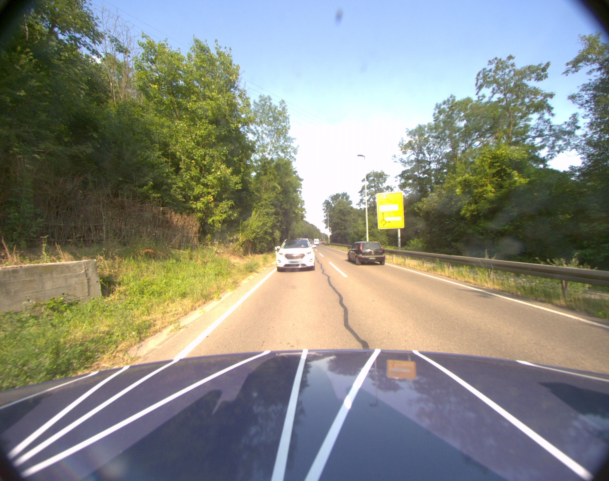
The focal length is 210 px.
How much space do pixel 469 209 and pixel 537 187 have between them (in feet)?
8.28

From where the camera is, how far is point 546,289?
555 centimetres

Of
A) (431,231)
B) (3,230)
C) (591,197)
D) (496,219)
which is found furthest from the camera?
(431,231)

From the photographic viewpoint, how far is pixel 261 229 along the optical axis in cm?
1929

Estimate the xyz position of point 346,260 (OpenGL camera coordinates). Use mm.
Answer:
(3230, -1374, -17088)

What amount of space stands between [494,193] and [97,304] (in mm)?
15303

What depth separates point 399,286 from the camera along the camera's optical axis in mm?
7286

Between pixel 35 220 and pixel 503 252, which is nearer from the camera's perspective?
pixel 35 220

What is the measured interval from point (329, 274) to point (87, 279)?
8.17 meters

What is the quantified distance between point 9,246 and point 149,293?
2.80 metres

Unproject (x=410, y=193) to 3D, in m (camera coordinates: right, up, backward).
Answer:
(15.13, 7.12, -30.88)

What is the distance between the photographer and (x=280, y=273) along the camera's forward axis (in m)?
10.7

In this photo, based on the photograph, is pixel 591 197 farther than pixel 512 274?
Yes

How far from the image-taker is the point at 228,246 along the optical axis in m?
15.8

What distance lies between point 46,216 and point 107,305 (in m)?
2.83

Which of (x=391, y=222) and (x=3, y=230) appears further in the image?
(x=391, y=222)

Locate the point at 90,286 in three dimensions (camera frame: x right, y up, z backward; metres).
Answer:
(-4.90, -1.00, -4.88)

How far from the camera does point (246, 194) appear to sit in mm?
24615

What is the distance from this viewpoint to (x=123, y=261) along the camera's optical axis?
6.32 metres

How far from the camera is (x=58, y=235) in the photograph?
549cm

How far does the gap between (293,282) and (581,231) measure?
1535 centimetres

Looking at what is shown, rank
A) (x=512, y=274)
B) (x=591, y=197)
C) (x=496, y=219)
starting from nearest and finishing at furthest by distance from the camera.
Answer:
(x=512, y=274)
(x=591, y=197)
(x=496, y=219)

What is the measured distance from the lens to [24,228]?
4868mm
